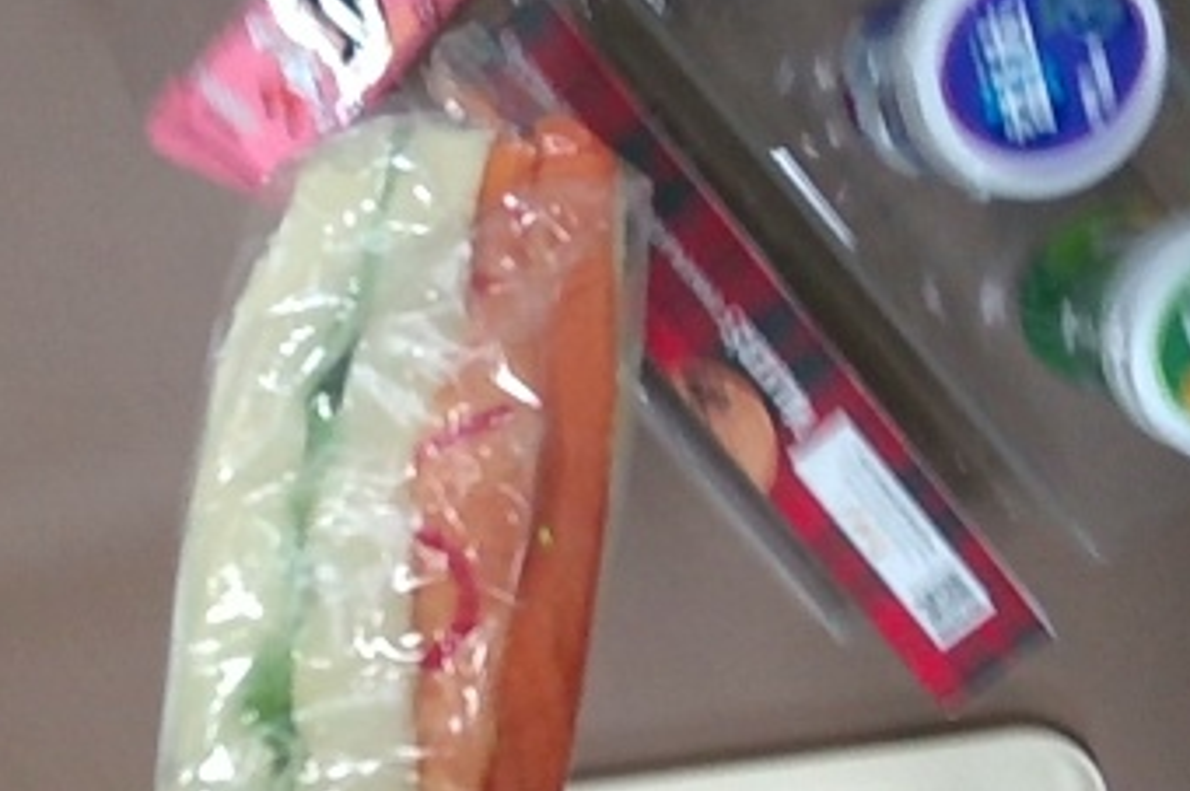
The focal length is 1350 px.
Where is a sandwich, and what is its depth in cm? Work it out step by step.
Pixel: (379, 684)
Edges: (171, 679), (568, 765)
Size in pixels = sqrt((568 - 171)^2 + (765 - 679)^2) = 406 px
True size: about 4.3 cm
Depth = focal length * true size / size in pixels = 1350 * 4.3 / 406 = 14.3 cm
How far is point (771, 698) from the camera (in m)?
0.521
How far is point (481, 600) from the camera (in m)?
0.146
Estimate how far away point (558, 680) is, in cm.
14.8
